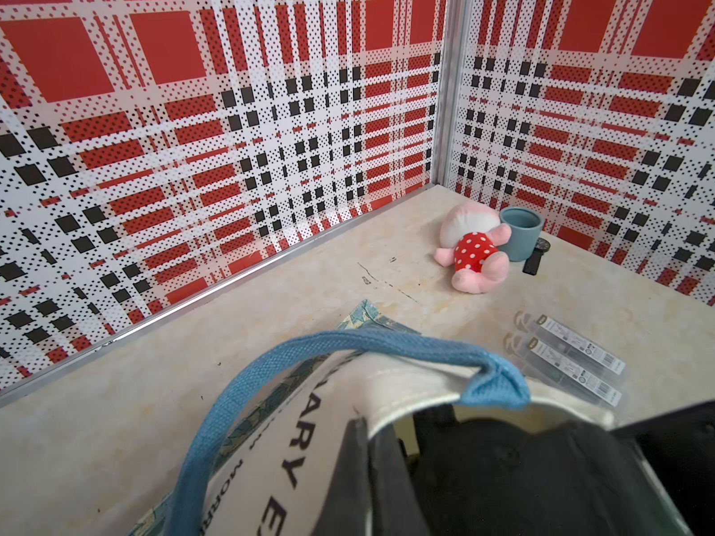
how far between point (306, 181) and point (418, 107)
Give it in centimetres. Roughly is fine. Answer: 33 centimetres
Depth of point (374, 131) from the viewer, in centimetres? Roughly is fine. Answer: 67 centimetres
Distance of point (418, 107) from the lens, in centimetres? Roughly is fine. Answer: 71 centimetres
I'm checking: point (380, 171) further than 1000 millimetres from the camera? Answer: no
